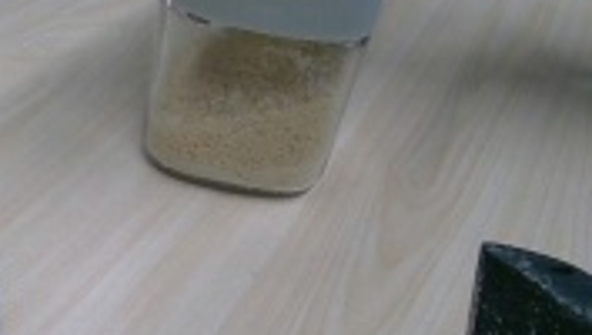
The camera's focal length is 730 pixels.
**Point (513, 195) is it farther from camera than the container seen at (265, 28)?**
Yes.

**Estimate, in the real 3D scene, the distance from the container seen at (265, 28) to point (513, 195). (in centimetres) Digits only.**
14

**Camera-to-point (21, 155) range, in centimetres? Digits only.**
26

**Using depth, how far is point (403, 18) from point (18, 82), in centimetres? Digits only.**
23

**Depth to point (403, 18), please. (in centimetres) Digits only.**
43

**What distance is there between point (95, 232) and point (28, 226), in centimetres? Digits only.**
2

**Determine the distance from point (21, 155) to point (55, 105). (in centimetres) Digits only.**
4

